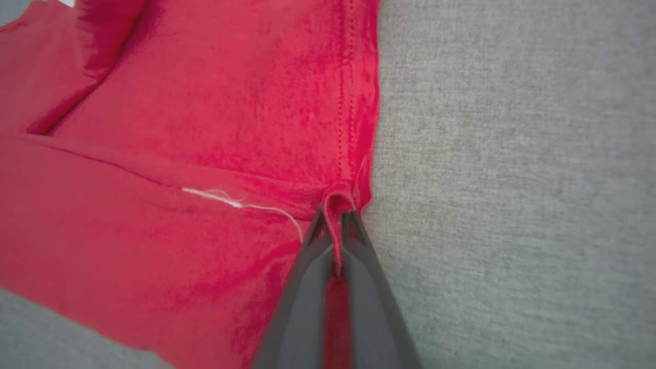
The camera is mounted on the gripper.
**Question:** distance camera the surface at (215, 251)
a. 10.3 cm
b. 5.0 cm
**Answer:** a

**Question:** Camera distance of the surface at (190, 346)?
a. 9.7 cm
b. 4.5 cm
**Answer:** a

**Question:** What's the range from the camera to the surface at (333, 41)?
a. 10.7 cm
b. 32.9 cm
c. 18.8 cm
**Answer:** a

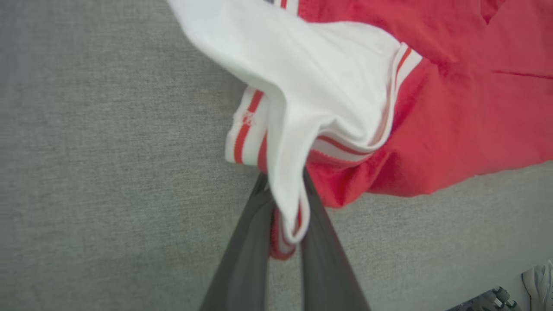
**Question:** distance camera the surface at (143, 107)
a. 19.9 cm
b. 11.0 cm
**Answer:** b

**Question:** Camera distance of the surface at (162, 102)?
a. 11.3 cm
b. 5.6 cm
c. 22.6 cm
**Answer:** a

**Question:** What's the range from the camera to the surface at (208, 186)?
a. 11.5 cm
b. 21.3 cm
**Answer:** a

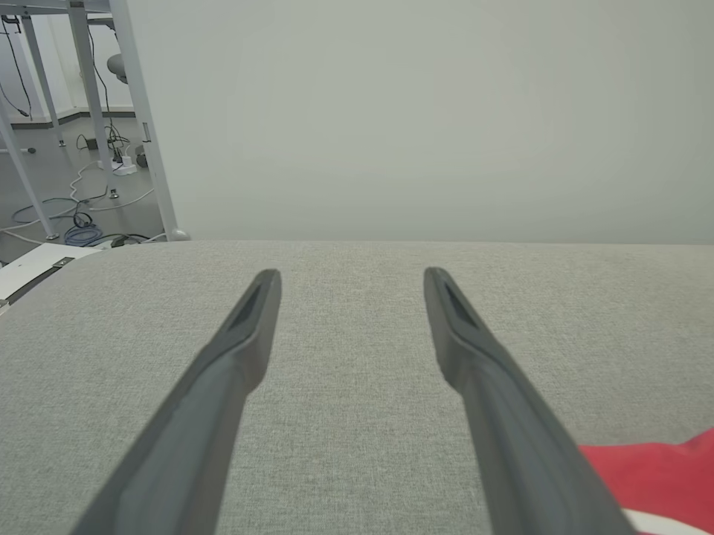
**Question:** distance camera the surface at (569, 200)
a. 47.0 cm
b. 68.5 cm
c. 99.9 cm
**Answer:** b

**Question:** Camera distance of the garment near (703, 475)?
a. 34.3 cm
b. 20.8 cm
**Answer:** b

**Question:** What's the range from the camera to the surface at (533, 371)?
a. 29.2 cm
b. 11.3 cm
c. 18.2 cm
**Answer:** a

